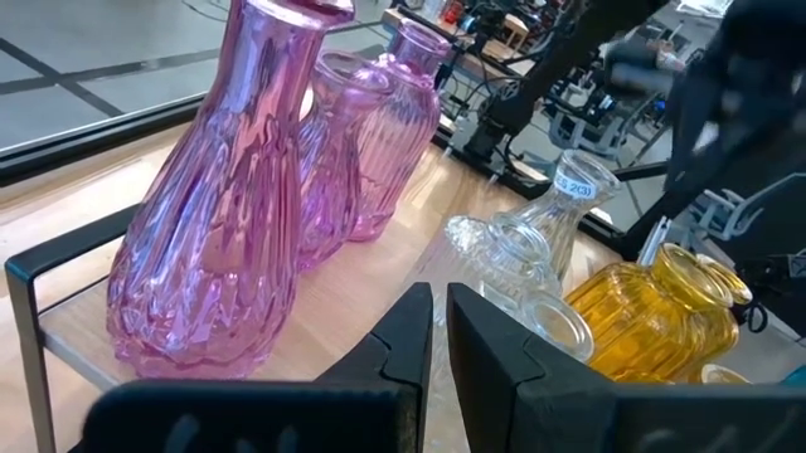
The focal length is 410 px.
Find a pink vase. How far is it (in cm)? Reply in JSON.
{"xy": [398, 127], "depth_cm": 22.5}
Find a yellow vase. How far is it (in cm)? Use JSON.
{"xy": [652, 310], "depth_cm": 18.8}
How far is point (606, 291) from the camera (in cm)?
19.8
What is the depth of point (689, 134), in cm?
28.0
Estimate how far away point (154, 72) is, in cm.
216.3
